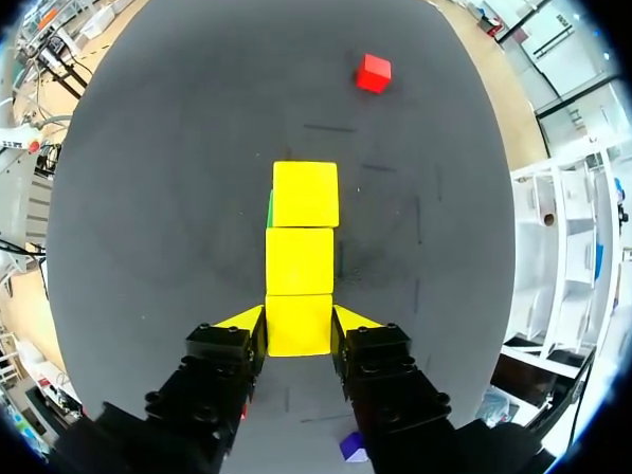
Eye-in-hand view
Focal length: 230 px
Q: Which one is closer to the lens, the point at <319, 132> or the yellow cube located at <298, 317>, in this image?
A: The yellow cube located at <298, 317>.
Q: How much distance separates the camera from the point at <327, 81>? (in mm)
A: 196 mm.
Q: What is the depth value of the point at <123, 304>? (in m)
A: 0.154 m.
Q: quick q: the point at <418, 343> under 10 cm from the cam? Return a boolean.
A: False
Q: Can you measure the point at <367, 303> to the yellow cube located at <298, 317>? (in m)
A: 0.118 m.
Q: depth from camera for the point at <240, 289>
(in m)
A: 0.176 m.
